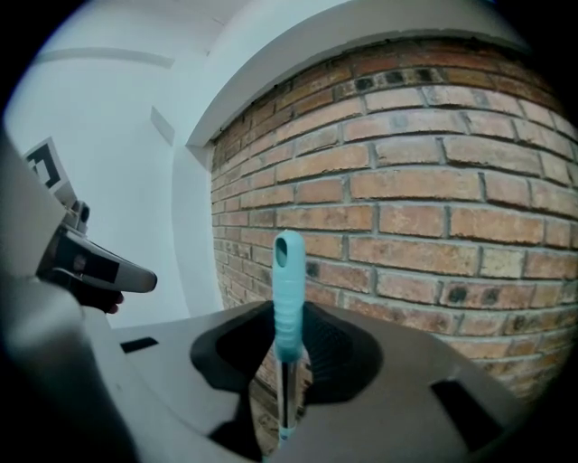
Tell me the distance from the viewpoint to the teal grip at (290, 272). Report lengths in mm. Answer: 96
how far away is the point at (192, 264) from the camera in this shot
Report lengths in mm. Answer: 594
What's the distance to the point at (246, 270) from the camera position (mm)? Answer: 475
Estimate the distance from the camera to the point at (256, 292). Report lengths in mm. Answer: 445
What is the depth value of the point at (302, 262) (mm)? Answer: 98
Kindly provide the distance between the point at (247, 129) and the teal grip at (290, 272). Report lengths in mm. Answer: 538
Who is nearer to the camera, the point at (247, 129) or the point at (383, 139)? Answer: point at (383, 139)
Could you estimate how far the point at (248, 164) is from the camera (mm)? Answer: 422
